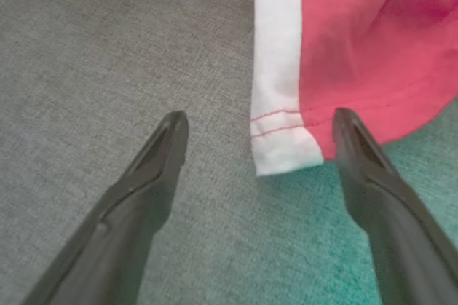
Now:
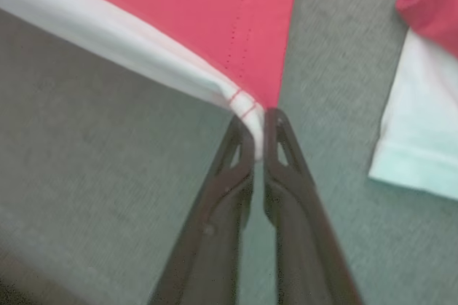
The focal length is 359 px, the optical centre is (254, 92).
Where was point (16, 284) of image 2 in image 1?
out of view
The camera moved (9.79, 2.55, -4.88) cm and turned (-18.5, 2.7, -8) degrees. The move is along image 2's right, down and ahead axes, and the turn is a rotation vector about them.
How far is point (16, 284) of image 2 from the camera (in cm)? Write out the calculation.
In image 1: out of view, so can't triangulate
Estimated depth ≈ 16.2 cm
